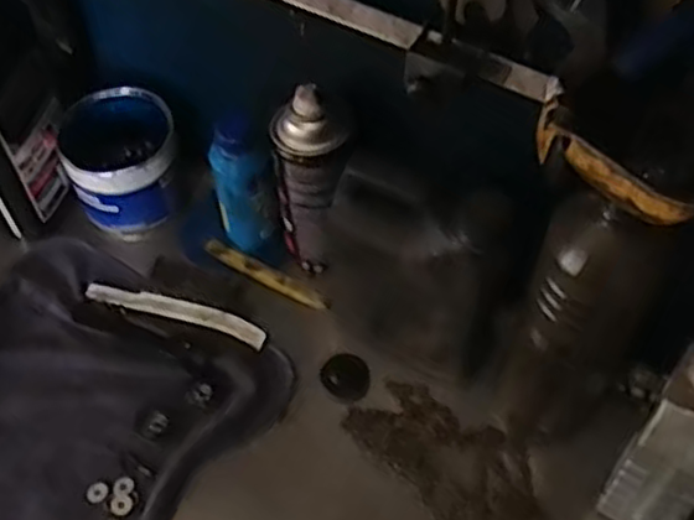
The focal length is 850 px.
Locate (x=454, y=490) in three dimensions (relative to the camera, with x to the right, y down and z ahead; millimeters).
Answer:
(79, 171, 627)

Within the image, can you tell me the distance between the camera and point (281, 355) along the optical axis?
69.7cm

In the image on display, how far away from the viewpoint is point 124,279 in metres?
0.777

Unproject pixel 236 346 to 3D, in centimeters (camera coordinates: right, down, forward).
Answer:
(-9.3, 7.2, 70.7)

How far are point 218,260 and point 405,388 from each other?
19.9cm

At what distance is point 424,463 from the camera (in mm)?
637

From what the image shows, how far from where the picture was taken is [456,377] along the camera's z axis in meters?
0.673

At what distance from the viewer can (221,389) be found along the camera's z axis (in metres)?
0.679

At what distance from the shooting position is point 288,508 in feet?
2.014

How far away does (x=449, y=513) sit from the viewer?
61.5 centimetres

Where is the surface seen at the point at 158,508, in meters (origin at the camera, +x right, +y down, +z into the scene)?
(-0.138, 0.181, 0.615)

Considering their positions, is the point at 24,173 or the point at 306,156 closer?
the point at 306,156

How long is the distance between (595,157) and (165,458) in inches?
15.78

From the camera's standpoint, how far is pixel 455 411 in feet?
2.180

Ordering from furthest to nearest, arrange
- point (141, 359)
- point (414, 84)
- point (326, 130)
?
1. point (141, 359)
2. point (326, 130)
3. point (414, 84)

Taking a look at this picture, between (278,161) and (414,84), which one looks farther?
(278,161)

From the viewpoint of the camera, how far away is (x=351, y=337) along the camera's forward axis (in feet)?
2.303

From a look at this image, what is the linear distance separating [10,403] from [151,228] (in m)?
0.204

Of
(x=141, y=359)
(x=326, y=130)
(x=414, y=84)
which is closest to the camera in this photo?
(x=414, y=84)

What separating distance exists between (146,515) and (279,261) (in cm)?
24.1

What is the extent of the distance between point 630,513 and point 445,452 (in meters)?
0.138
